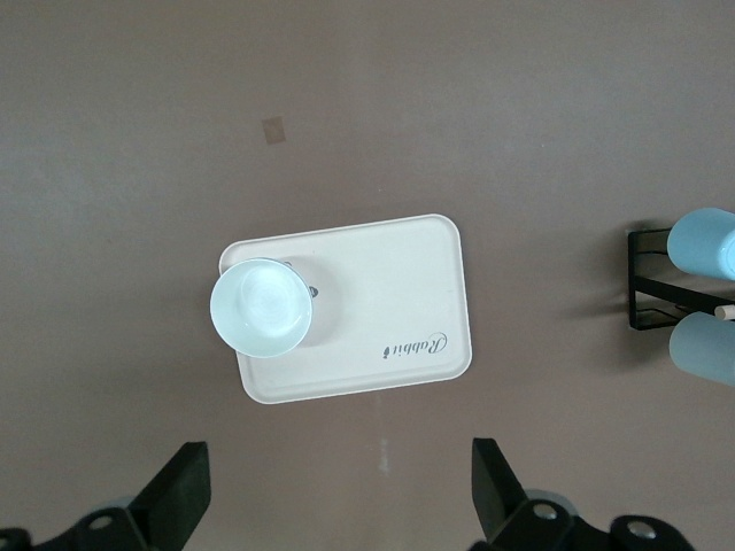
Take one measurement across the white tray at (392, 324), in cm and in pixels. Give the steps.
Physical size ≈ 22.0 cm
Edges: (336, 229), (359, 391)
Apparent size = sqrt((359 - 336)^2 + (391 - 229)^2) = 164 px
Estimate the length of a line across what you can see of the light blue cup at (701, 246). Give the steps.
Physical size ≈ 7.2 cm
Edges: (701, 209), (701, 274)
Apparent size = 274 - 209 = 65 px
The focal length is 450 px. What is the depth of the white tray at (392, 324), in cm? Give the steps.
Depth = focal length * physical size / apparent size = 450 * 22.0 / 164 = 60.4 cm
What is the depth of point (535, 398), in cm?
61.2
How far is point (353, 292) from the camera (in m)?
0.579
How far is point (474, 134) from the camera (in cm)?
55.0
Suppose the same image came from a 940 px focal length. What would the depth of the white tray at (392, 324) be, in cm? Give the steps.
Depth = focal length * physical size / apparent size = 940 * 22.0 / 164 = 126.1 cm
